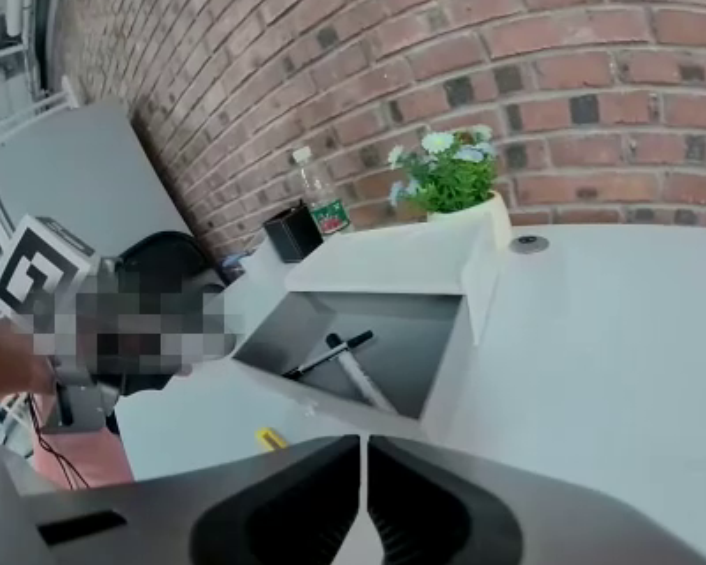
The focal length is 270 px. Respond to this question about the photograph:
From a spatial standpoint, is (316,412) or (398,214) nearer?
(316,412)

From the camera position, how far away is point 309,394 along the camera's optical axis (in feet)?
0.701

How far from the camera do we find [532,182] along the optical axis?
1.225 ft

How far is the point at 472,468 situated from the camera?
0.219 ft

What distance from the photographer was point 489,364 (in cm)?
22.0

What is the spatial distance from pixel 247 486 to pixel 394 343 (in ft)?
0.773

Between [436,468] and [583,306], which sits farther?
[583,306]

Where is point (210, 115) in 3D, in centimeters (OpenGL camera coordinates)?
(-39.0, 46.1, -63.4)

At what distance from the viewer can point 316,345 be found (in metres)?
0.334

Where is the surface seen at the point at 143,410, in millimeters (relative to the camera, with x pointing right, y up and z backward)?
(-375, -218, -376)

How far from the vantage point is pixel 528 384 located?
0.612 ft

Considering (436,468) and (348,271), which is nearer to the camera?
(436,468)

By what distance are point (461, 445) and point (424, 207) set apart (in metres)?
0.317

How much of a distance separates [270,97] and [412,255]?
19.90 inches

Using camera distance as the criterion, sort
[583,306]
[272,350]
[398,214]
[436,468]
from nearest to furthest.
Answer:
1. [436,468]
2. [583,306]
3. [272,350]
4. [398,214]

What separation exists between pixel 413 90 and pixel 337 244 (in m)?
0.287

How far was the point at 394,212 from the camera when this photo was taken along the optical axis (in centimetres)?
55.0

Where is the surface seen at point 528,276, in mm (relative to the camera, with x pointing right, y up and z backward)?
(219, 11, -296)

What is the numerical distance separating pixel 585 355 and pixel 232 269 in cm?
113.5

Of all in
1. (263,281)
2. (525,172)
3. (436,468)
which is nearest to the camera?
(436,468)

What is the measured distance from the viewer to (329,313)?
37.0cm

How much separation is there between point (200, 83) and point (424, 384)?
864 mm

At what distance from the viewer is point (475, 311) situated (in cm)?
23.0
